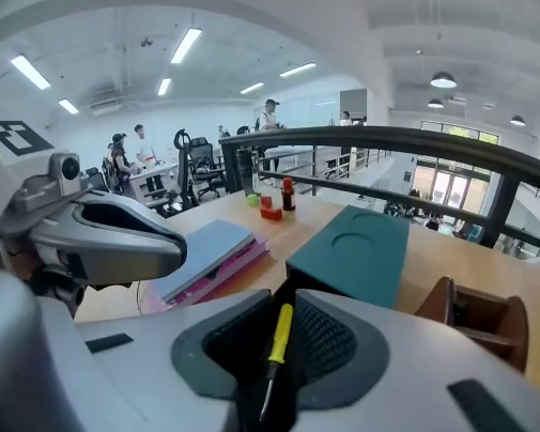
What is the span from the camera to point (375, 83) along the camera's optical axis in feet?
9.217

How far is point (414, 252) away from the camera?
0.935 feet

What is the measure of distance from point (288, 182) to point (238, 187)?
33.94 inches

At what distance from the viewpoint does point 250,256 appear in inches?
13.04

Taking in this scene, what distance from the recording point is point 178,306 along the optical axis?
0.231 m

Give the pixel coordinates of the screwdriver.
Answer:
(279, 334)

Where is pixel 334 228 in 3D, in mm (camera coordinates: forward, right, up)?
(294, 123, -24)

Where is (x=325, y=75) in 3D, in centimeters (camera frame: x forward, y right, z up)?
(368.8, 160.2, 422.6)

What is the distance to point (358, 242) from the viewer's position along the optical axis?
0.251m

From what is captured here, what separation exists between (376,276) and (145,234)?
10.01 inches

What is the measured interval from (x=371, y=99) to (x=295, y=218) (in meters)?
4.741

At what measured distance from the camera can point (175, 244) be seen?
105 millimetres

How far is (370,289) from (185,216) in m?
0.631

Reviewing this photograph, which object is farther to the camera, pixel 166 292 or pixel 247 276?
pixel 247 276

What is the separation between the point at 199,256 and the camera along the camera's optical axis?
302mm

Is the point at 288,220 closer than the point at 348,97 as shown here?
Yes

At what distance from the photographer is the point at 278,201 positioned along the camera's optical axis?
623mm

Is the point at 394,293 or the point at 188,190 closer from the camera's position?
the point at 394,293
